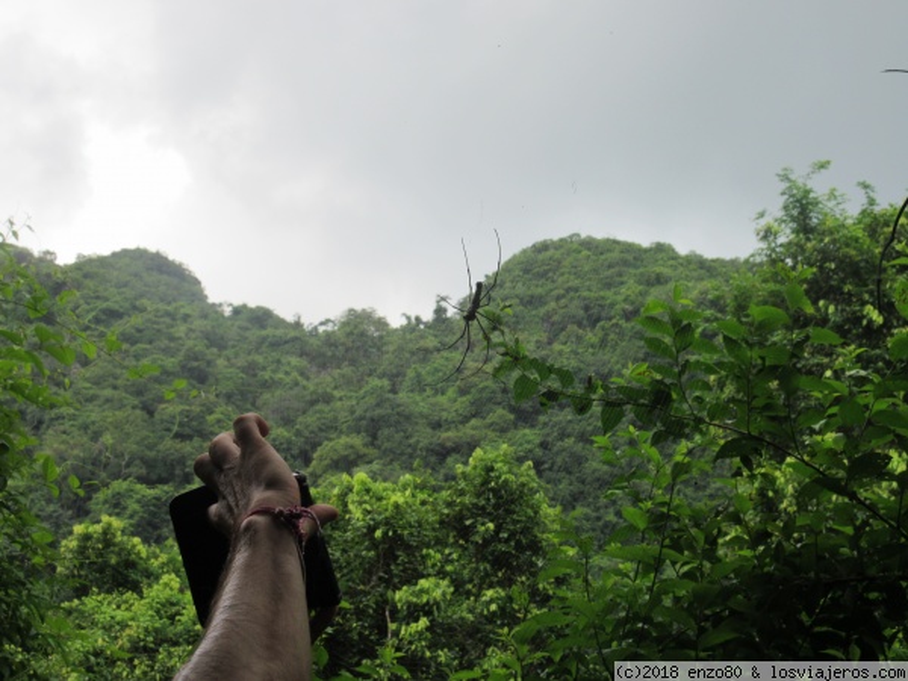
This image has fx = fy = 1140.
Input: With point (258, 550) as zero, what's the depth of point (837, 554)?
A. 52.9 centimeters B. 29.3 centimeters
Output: B
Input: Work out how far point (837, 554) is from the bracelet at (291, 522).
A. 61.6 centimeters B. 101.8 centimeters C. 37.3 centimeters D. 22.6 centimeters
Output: A
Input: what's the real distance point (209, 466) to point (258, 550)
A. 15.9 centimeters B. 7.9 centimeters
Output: A
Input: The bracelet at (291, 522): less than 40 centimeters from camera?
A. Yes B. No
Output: B
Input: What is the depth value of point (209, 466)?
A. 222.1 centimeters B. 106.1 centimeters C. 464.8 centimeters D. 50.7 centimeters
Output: B
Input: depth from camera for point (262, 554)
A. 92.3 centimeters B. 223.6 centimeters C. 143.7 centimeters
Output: A
